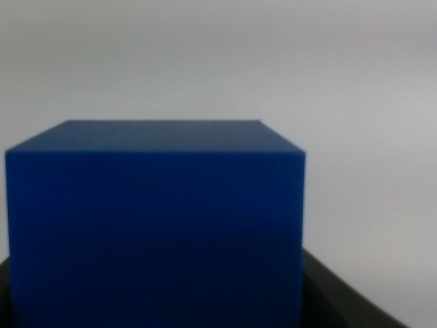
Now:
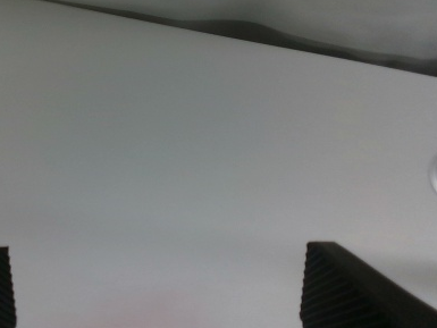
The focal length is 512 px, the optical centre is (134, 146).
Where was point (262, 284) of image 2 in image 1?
[321, 74]
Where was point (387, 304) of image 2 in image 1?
on the gripper
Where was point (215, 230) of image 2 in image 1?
[236, 4]
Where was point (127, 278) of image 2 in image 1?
[108, 99]
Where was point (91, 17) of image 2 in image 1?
out of view
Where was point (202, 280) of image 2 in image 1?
[222, 84]
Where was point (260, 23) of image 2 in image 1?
out of view
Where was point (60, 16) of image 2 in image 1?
out of view
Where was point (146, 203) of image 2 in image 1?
out of view
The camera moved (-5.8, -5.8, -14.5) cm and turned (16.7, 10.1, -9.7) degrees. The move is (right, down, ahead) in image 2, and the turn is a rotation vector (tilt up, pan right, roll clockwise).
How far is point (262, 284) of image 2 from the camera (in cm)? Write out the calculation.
Same point in image 1: (321, 74)
Lens distortion: small
Without the rotation = (321, 74) rotated by (-16.7, -10.1, 9.7) degrees = (222, 248)
Parallax in x = 222 - 262 = -40 px
Pixels from centre = 222 - 134 = 88 px
Depth = (focal length * move right - pixels from centre * move ahead) / parallax = (512 * (-5.8) - 88 * (-14.5)) / (-40) = (-2969.6 - (-1276)) / (-40) = -1693.6 / (-40) = 42.3 cm
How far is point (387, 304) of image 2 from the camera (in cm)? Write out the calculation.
Same point in image 1: it moves with the camera, so can't triangulate
Depth by eye ≈ 8.6 cm
